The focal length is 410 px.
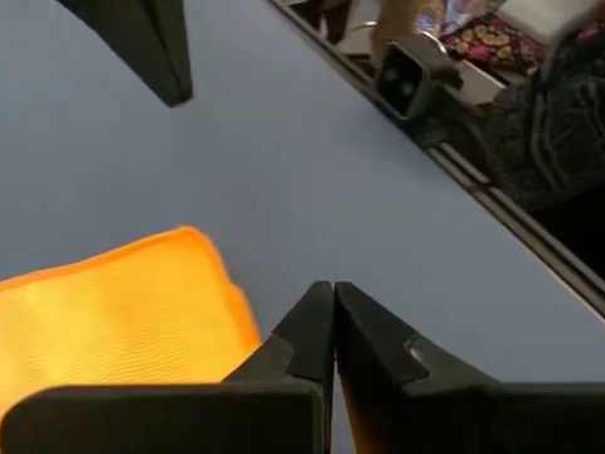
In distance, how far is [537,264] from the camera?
0.247 meters

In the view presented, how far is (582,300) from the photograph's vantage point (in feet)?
0.769

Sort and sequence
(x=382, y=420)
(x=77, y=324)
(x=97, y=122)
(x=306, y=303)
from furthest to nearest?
(x=97, y=122) > (x=77, y=324) > (x=306, y=303) > (x=382, y=420)

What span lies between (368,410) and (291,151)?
0.756 ft

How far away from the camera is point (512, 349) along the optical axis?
21.1 centimetres

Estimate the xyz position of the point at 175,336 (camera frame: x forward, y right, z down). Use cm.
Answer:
(19.5, -6.1, 5.3)

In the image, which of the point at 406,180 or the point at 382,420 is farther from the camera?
the point at 406,180

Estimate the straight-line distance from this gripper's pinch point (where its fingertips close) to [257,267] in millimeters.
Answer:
121

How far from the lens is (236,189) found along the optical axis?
0.849ft

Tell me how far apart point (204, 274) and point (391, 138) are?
176 mm

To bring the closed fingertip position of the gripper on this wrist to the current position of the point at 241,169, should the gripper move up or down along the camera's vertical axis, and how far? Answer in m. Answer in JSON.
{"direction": "up", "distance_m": 0.058}

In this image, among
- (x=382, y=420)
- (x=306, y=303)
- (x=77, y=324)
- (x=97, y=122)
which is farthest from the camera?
(x=97, y=122)

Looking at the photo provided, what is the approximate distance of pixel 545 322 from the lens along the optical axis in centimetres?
22.2

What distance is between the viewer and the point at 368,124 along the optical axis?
12.45 inches

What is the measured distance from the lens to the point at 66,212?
0.232 metres

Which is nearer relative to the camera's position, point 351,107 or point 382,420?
point 382,420

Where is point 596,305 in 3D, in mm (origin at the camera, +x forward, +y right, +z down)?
(234, 168, 45)

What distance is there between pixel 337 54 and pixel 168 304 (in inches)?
10.75

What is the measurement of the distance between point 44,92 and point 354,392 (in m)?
0.321

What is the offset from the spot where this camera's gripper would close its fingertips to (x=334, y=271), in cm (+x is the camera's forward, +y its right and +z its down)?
(12.0, 1.0, 0.5)

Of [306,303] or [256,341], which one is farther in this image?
[256,341]

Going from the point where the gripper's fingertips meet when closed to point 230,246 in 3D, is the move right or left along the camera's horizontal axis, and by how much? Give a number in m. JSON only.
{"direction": "left", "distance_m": 0.049}

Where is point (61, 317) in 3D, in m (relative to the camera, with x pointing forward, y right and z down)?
(0.194, -0.117, 0.044)

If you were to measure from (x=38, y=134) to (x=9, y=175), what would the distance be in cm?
4.0

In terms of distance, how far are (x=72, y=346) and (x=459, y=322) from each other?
7.63 inches

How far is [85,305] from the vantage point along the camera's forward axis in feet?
0.653

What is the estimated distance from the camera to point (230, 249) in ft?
0.758
